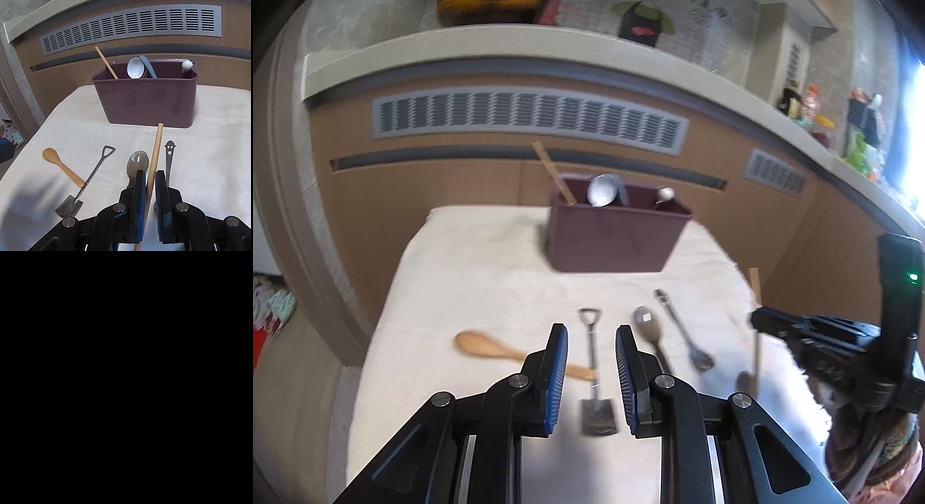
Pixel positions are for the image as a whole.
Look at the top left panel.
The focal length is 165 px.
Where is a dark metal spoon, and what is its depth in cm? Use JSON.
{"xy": [168, 158], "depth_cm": 26.5}
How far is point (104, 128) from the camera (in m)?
0.341
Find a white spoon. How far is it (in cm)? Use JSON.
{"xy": [135, 68], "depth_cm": 31.2}
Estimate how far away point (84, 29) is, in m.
0.396
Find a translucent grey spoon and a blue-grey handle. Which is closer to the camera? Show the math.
Translucent grey spoon: pixel (137, 161), depth ≈ 25.4 cm
Blue-grey handle: pixel (149, 65), depth ≈ 30.0 cm
Depths: 25.4 < 30.0
Closer: translucent grey spoon
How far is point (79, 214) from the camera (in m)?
0.205
